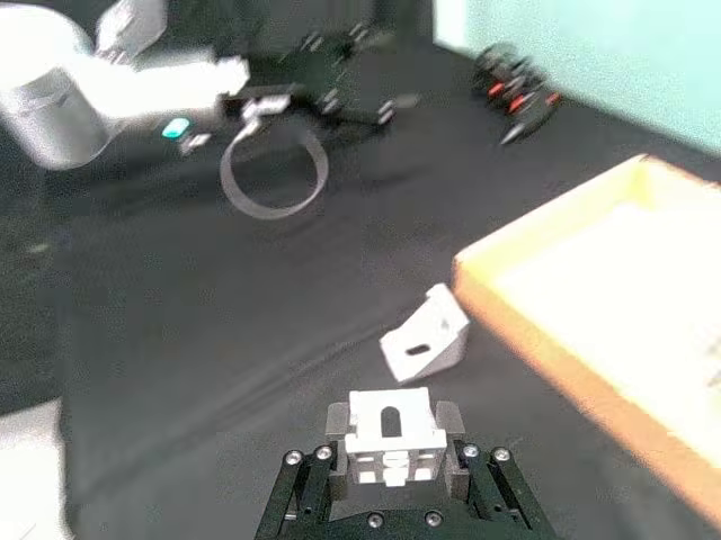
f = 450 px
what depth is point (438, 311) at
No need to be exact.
28 centimeters.
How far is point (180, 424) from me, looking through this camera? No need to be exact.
27 centimeters.
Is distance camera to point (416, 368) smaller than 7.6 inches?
No.
